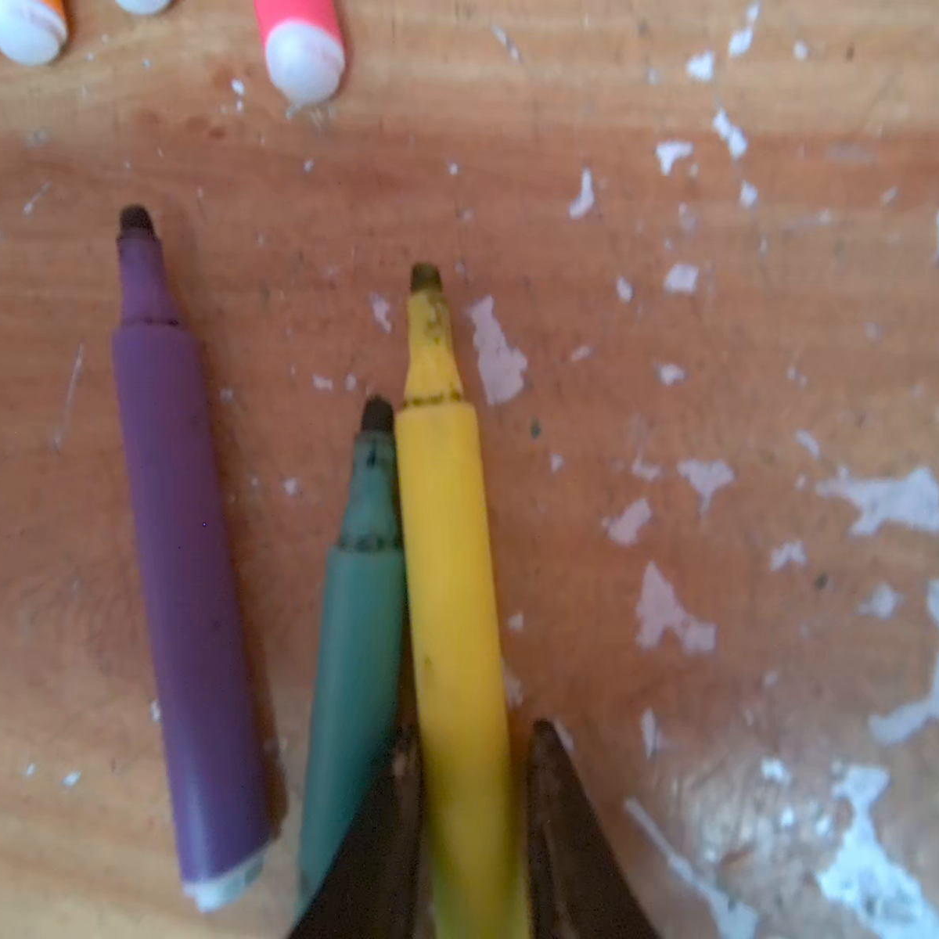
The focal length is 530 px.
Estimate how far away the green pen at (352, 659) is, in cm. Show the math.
Physical span ≈ 1.4 cm
Edge pixels: (318, 656), (400, 664)
Span in the image = sqrt((400 - 318)^2 + (664 - 656)^2) = 82 px
Depth = focal length * physical span / span in the image = 530 * 1.4 / 82 = 9.0 cm
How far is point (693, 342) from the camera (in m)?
0.099
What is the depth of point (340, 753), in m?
0.090
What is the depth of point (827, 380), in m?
0.096
